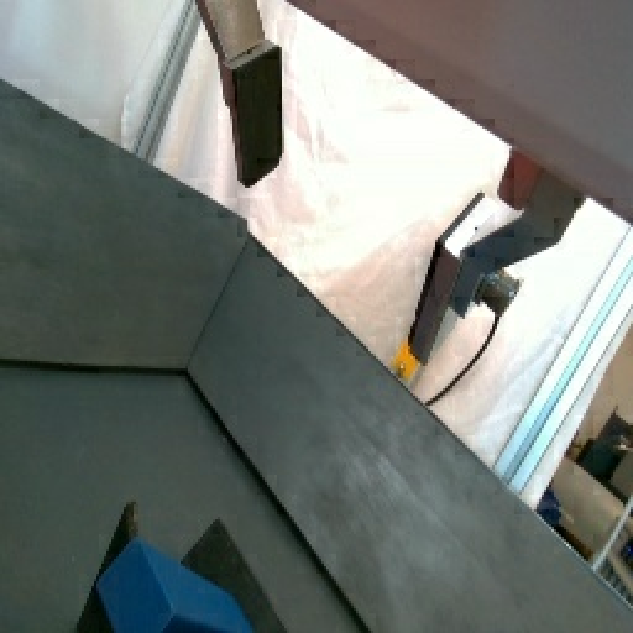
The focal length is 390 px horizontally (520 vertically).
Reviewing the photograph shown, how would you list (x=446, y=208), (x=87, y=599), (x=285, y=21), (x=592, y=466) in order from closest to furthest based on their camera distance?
(x=87, y=599), (x=446, y=208), (x=285, y=21), (x=592, y=466)

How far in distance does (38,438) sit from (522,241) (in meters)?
0.37

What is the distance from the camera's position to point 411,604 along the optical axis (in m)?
0.38

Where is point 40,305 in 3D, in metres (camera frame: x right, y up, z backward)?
(-0.264, 0.010, -0.378)

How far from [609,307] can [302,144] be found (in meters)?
0.53

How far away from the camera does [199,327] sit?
1.816 feet

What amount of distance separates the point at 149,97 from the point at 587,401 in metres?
1.00

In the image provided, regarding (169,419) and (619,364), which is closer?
(169,419)

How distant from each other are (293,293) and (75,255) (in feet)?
0.96

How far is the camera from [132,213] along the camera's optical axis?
1.565 feet

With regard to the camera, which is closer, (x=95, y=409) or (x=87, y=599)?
(x=87, y=599)

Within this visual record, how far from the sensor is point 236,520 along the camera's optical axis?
0.39 m

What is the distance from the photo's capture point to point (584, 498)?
6.333 feet

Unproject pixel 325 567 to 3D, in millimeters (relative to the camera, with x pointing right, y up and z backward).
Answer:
(17, -194, -401)

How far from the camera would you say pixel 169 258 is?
20.42 inches

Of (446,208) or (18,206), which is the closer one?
(18,206)

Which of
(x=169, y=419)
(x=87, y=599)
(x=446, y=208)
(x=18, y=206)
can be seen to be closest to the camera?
(x=87, y=599)

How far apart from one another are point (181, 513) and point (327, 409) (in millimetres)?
205

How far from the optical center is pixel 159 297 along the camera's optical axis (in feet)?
1.64

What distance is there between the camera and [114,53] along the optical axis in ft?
3.00

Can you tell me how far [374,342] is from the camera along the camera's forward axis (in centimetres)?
62.5

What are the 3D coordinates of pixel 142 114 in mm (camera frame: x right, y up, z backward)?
(-414, 381, -955)

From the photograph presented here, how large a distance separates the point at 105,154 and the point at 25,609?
0.36 m
